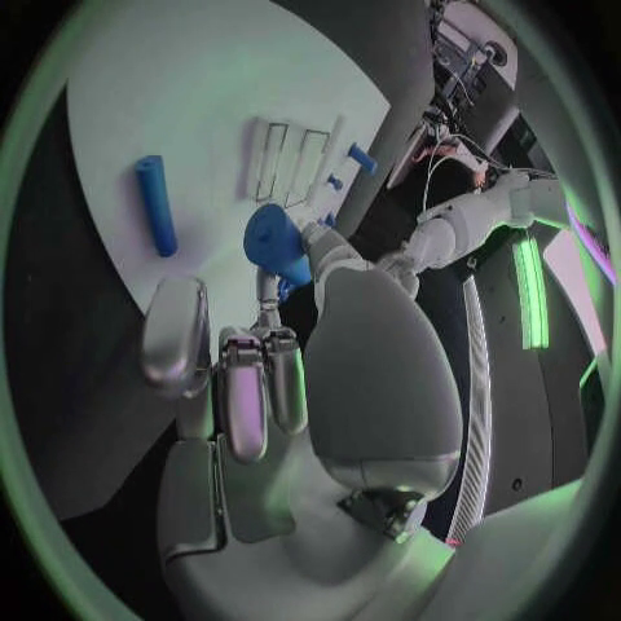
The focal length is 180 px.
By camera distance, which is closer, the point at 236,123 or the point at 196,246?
the point at 236,123

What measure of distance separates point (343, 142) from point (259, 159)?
144 millimetres

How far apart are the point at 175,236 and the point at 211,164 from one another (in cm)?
4.5

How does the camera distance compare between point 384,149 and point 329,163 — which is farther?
point 384,149

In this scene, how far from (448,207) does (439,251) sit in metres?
0.096

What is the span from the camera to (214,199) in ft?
0.362

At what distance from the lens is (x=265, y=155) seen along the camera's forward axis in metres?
0.110

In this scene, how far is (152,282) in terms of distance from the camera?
100 millimetres

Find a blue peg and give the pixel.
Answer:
(155, 205)

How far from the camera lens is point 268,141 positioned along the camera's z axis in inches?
3.98

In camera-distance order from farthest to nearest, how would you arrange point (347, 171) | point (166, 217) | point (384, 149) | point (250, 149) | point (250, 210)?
point (384, 149), point (347, 171), point (250, 210), point (250, 149), point (166, 217)

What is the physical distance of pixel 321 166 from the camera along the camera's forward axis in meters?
0.189

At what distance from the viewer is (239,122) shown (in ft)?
0.276

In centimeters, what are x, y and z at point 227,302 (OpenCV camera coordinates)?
(-10.5, -0.8, 21.7)

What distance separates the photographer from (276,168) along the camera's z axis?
128 mm

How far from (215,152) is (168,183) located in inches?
1.34

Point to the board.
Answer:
(194,89)

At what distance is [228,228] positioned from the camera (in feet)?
0.468

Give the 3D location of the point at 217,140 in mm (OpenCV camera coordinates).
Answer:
(-56, -86, 82)
